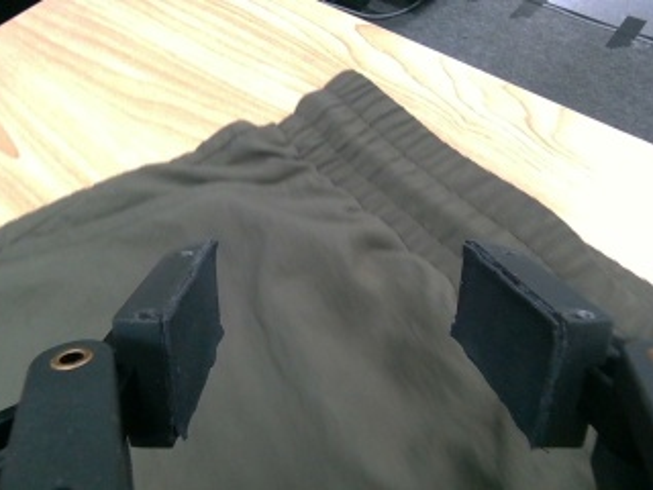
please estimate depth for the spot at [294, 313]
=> Approximately 0.175 metres.
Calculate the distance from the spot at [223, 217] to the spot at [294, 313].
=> That's roughly 0.058 metres.
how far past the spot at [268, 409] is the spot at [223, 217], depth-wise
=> My estimate is 0.047 metres.
